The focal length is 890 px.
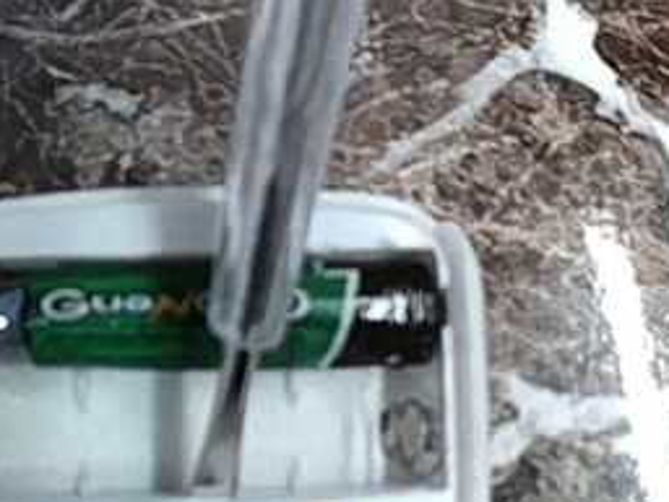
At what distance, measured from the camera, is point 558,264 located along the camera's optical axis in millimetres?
136

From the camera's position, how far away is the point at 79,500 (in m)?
0.076

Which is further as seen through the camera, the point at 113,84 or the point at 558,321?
the point at 113,84

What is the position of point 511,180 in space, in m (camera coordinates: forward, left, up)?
(0.142, -0.029, 0.011)

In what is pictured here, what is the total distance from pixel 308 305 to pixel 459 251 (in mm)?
16

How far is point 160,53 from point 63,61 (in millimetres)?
18

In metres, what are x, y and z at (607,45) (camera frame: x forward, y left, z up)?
(0.155, -0.050, 0.037)

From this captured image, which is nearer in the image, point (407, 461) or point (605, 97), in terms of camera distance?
point (407, 461)

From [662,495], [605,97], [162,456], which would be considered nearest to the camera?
[162,456]

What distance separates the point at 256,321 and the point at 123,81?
0.312ft

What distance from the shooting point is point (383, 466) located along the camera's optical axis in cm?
8.4

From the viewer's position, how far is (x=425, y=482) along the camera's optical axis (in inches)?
3.28

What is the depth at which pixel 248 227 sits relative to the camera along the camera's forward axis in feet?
0.213

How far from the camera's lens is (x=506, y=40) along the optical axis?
0.510 ft

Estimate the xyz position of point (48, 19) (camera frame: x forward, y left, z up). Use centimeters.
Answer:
(15.9, 5.3, 4.4)

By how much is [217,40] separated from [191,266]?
8.5cm

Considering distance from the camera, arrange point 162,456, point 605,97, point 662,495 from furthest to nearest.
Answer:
point 605,97 > point 662,495 > point 162,456

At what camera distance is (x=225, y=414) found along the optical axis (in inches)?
3.11

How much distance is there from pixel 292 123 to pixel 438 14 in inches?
4.17

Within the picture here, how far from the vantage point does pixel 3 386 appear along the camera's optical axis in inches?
3.11

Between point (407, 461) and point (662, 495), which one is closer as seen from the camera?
point (407, 461)

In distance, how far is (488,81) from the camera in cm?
15.1
